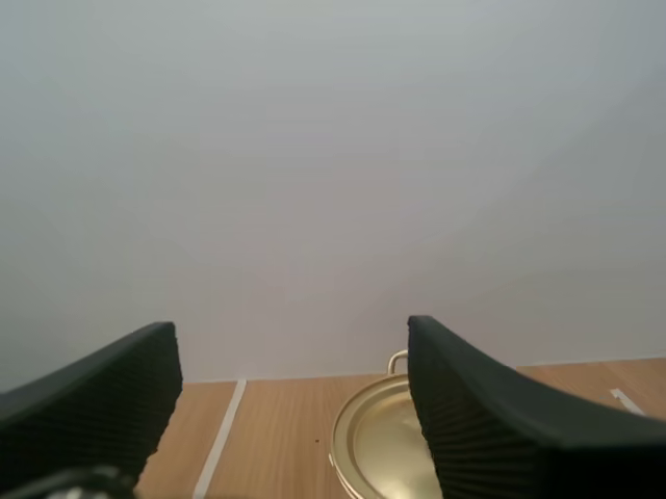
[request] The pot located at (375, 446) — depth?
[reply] 315 mm
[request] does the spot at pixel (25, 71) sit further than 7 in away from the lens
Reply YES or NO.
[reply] YES
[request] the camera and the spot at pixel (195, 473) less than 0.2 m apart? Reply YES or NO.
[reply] NO
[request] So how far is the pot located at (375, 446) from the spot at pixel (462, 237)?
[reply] 261 mm
